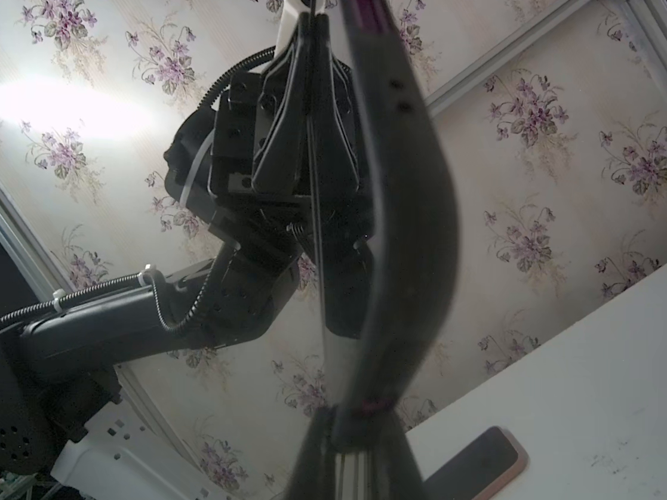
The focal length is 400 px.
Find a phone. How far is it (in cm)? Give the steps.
Position in the image: (488, 463)
Edges: (454, 455), (489, 498)
Apparent span = √((489 − 454)² + (498 − 455)²) = 55 px
True span ≈ 6.3 cm
Depth = focal length × true span / apparent span = 400 × 6.3 / 55 = 45.8 cm
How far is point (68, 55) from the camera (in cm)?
67.5
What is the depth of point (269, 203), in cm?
22.2
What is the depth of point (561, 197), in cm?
66.8
